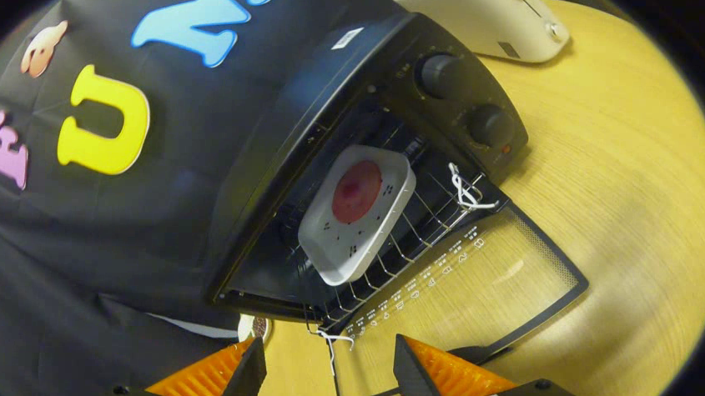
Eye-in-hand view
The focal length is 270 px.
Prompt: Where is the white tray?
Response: The white tray is on the wire rack inside the toaster oven.

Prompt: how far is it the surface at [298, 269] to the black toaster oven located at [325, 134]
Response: Around 24.0 centimetres.

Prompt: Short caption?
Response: Open toaster oven on a table

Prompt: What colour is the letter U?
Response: Yellow

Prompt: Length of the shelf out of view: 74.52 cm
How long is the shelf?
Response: 74.52 cm

